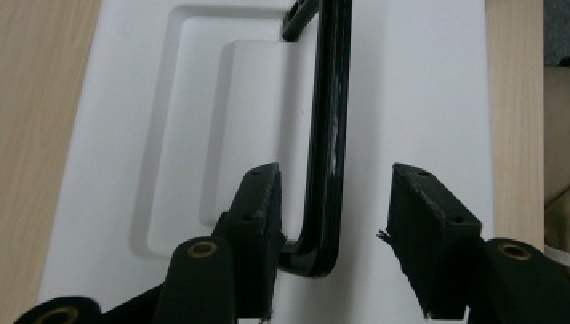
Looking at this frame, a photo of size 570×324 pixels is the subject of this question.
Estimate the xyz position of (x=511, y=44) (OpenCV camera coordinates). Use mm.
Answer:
(200, -104, 295)

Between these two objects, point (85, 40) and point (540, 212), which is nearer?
point (540, 212)

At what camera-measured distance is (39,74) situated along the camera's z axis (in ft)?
1.066

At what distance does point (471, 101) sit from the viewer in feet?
0.498

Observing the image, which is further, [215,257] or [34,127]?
[34,127]

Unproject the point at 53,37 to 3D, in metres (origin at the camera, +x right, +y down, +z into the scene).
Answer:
(-0.211, -0.114, 0.332)

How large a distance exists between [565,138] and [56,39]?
0.522 m

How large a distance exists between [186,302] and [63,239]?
120 millimetres

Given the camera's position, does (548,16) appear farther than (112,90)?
Yes

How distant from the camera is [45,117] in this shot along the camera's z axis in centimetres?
31.5

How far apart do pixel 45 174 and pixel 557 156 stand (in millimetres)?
504

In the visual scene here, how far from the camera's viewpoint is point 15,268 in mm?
288

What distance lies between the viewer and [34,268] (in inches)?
11.30

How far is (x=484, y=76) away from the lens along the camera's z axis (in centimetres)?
15.4

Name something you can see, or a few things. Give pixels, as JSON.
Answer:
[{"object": "handle", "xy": [330, 121]}]

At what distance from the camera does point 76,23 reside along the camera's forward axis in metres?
0.333

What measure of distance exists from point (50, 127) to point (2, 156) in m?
0.046

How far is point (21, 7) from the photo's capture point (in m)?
0.341
